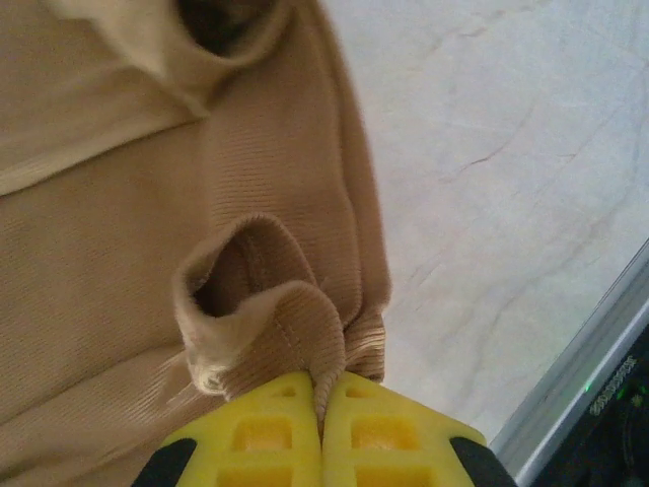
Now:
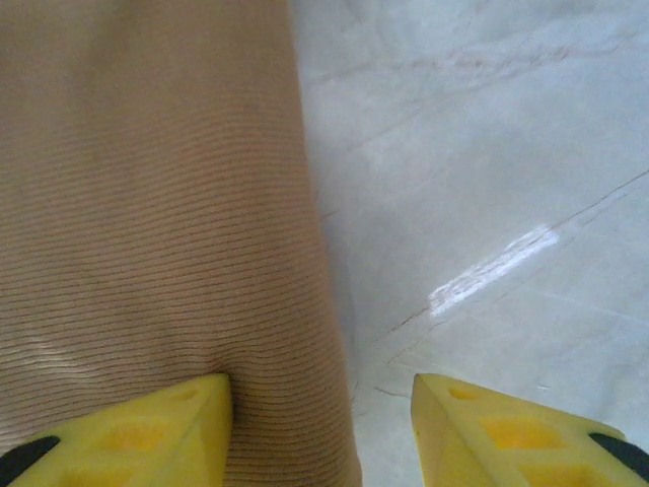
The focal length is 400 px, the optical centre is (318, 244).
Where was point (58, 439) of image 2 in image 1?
on the gripper
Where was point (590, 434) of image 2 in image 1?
on the gripper
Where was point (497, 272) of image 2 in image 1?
out of view
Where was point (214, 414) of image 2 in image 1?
on the gripper
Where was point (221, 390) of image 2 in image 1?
on the gripper
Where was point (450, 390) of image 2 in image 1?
on the gripper
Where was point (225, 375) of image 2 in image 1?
on the gripper
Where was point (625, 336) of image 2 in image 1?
out of view
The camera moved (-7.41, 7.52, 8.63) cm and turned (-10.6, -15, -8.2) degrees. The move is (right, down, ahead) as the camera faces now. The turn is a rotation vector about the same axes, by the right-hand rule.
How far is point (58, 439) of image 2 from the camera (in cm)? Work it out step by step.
In image 1: it moves with the camera, so can't triangulate
Depth ≈ 6.3 cm
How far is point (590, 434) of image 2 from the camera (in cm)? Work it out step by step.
In image 1: it moves with the camera, so can't triangulate
Depth ≈ 6.3 cm
